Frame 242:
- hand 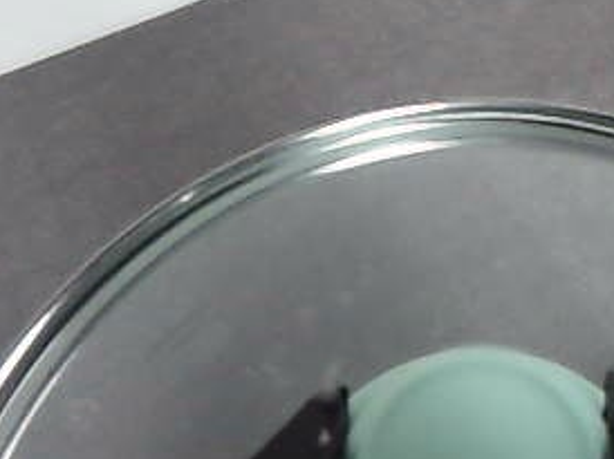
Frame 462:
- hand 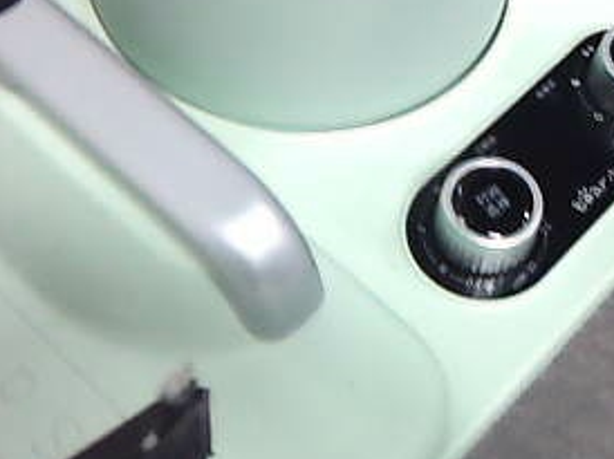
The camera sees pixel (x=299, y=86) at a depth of 32.7 cm.
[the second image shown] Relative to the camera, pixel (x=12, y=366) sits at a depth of 28.1 cm.
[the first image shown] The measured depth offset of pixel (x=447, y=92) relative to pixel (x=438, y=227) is 34.9 cm.
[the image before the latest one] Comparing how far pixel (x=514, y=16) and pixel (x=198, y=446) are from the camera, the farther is pixel (x=514, y=16).
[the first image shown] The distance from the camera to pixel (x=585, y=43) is 52.2 cm.
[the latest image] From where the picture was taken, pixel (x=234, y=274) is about 26.4 cm away.
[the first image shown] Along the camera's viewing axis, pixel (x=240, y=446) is 16.2 cm out.
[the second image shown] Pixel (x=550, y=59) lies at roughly 36.5 cm from the camera.
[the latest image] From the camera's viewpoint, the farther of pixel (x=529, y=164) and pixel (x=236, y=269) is pixel (x=529, y=164).
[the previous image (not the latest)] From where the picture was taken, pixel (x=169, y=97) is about 54.6 cm away.
